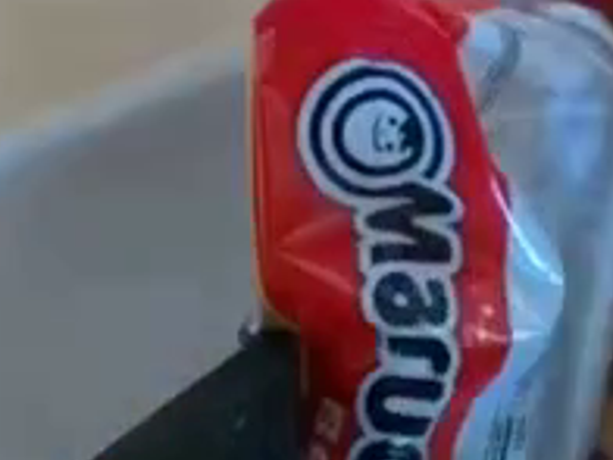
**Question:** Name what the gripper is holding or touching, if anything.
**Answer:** The dark gripper finger appears to be touching a red and clear plastic packet.

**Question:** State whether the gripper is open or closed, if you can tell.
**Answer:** Can't tell; only one finger is clearly visible

**Question:** What's the depth of the spot at pixel (129, 355) in this frame?
**Answer:** 0.193 meters

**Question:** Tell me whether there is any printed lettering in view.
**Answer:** Yes, there is printed lettering in view.

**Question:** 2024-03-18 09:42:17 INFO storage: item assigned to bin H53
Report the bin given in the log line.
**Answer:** The bin given in the log line is H53.

